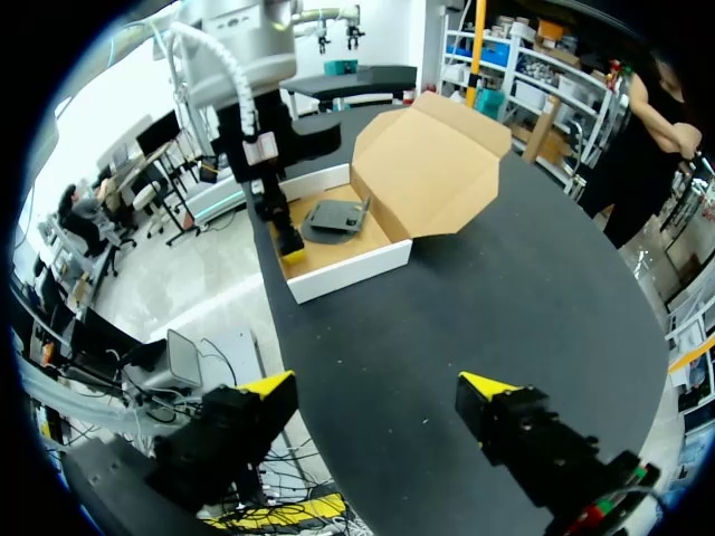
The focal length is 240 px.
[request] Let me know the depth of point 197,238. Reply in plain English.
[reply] In camera coordinates, point 197,238 has a depth of 140 cm.
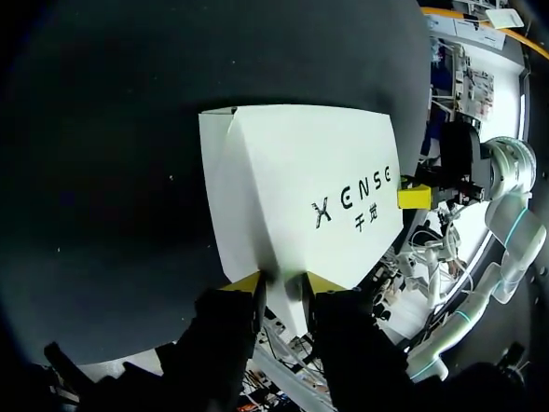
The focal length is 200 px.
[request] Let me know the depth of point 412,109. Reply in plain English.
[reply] In camera coordinates, point 412,109 has a depth of 34 cm.
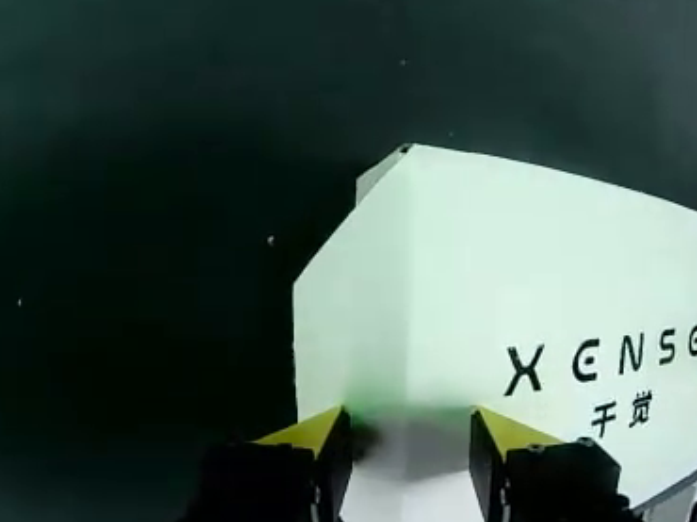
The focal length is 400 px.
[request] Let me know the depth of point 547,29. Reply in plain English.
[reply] In camera coordinates, point 547,29 has a depth of 15 cm.
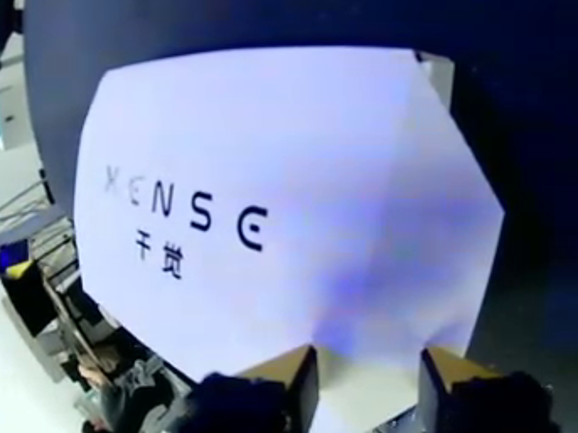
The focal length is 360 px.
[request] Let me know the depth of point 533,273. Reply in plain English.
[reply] In camera coordinates, point 533,273 has a depth of 13 cm.
